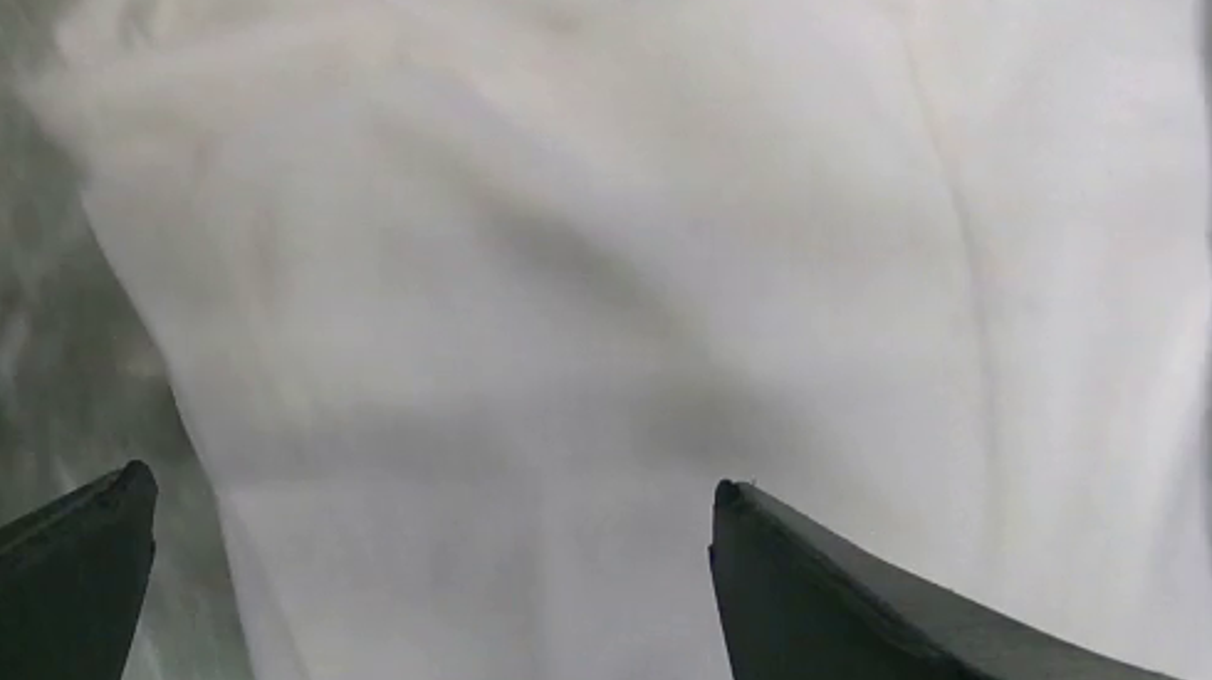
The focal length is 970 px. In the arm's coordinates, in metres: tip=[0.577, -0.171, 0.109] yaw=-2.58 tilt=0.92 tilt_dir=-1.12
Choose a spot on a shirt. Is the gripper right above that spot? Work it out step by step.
Shirt: pixel (671, 255)
Going straight down, the gripper lands at: (397, 465)
Offset right in the picture ≈ 0.068 m
Offset up in the picture ≈ 0.053 m
Picture right, in the arm's axes = (cos(yaw), sin(yaw)) = (cos(-2.58), sin(-2.58)) = (-0.846, -0.533)
Picture up, in the arm's axes = (-sin(yaw), cos(yaw)) = (0.533, -0.846)
Move = offset right × picture right + offset up × picture up = 0.068 × (-0.846, -0.533) + 0.053 × (0.533, -0.846) = (-0.029, -0.081) m
Target = tip + move = (0.577, -0.171) + (-0.029, -0.081) = (0.548, -0.252) m
Length of the move = √((-0.029)² + (-0.081)²) = 0.086 m
Lined up (within 0.02 m)? 0.086 ≥ 0.02, so no
